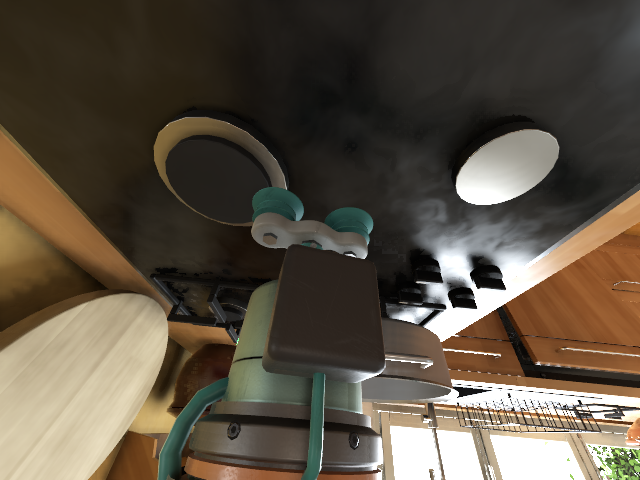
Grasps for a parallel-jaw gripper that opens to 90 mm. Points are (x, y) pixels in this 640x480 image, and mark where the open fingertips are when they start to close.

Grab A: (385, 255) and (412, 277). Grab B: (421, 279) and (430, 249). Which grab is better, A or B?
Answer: B

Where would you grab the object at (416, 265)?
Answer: [[401, 262], [448, 272]]

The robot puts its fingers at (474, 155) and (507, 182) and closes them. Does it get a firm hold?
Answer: No

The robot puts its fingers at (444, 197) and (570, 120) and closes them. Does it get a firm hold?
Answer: Yes

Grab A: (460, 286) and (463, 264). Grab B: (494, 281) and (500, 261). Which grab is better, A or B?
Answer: B

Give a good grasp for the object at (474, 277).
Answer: [[461, 273], [512, 274]]

